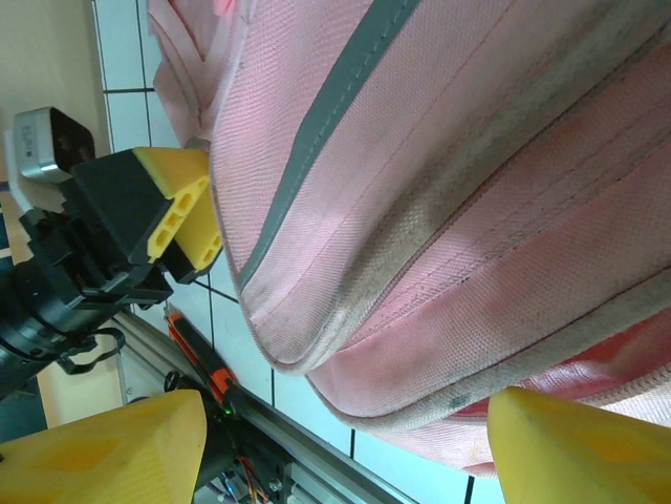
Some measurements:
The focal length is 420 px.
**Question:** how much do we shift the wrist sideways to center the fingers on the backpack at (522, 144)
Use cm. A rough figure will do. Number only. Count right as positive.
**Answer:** +4

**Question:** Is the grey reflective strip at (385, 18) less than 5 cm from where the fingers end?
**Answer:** No

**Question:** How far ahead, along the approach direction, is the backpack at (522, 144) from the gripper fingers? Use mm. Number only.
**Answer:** 29

